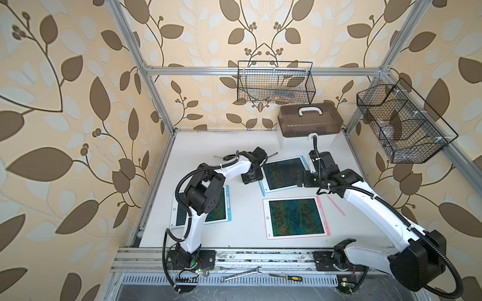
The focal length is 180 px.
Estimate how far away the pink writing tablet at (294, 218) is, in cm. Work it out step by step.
Edges: (264, 219), (325, 216)
True size ~ 29.1 cm
Size in the image = sqrt((325 - 264)**2 + (219 - 216)**2) = 61 px
Depth = focal length * true size / size in the image = 180 * 29.1 / 61 = 85.9 cm
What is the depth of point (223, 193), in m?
0.951
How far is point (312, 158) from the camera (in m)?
0.646
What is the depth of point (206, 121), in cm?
121.0
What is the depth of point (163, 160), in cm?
114.0
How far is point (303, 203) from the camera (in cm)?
91.2
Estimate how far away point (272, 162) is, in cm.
107.2
